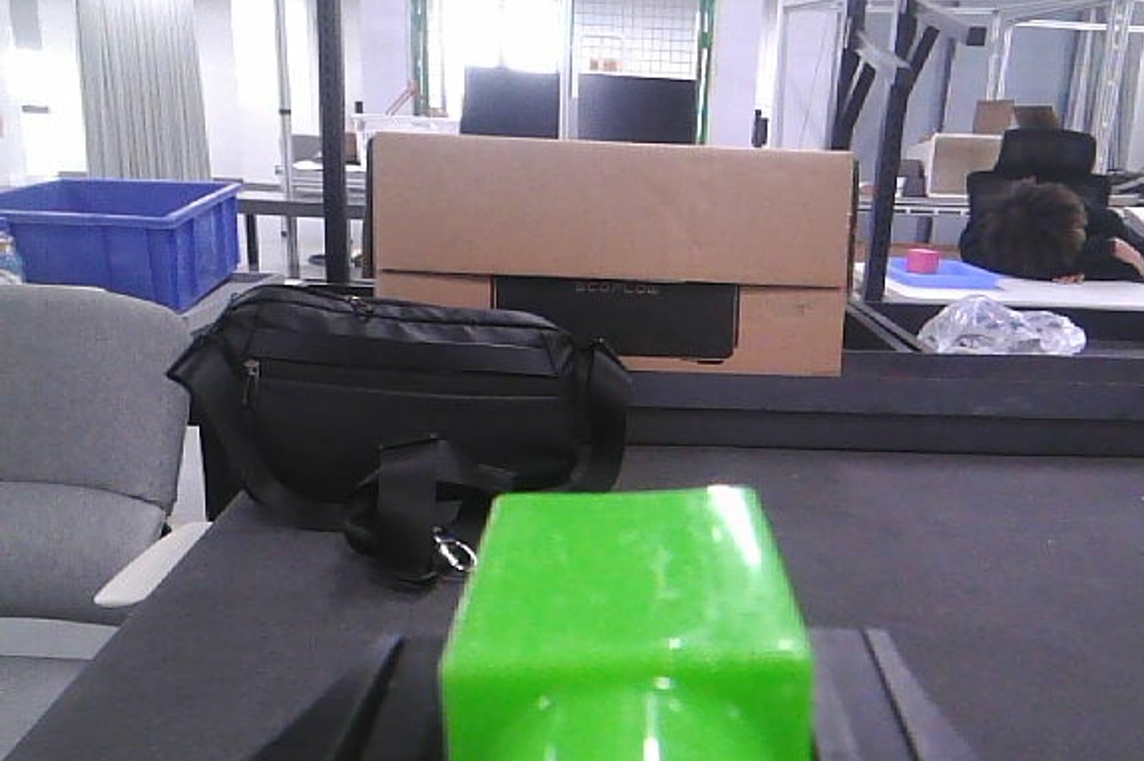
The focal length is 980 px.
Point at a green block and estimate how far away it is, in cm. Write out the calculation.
Location: (626, 660)
Opposite edges: (446, 716), (810, 711)
Apparent size = √((810 − 446)² + (716 − 711)²) = 364 px
True size ≈ 3.1 cm
Distance from the camera = focal length × true size ÷ apparent size = 980 × 3.1 ÷ 364 = 8.3 cm
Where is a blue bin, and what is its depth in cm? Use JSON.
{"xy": [144, 240], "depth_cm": 140.4}
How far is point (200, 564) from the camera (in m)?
0.686
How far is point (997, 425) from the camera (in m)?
0.958
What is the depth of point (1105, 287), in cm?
223.9
